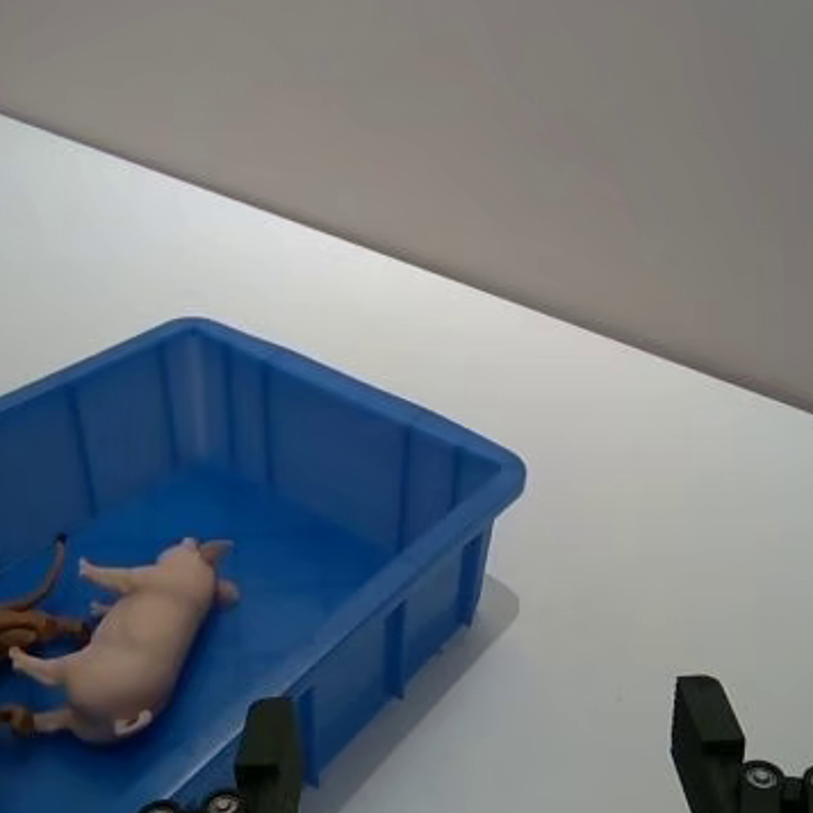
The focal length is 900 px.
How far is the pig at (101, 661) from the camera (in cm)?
32.1
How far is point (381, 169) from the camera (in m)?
0.622
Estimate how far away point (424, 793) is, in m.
0.300
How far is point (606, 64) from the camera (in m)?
0.509
